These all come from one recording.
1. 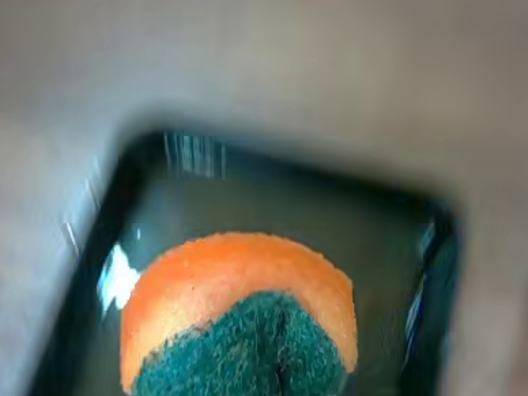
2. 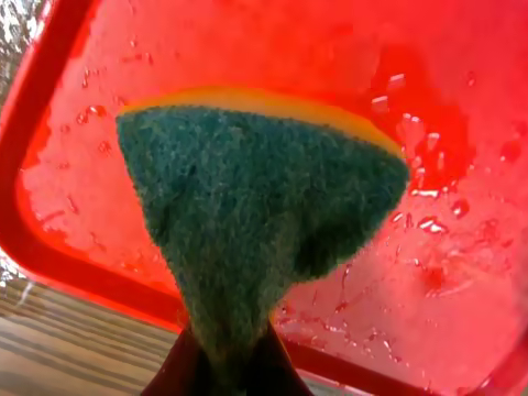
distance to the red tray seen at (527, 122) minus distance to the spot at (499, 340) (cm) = -4.9
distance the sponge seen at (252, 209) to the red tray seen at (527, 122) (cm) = 26.1
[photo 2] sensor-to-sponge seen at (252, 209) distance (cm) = 6.7
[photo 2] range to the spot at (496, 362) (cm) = 30.8
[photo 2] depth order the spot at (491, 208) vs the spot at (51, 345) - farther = spot at (491, 208)
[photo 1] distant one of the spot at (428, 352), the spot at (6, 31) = spot at (6, 31)
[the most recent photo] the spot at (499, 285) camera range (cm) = 28.6
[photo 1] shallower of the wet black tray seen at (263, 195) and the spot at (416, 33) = wet black tray seen at (263, 195)
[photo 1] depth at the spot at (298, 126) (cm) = 30.4
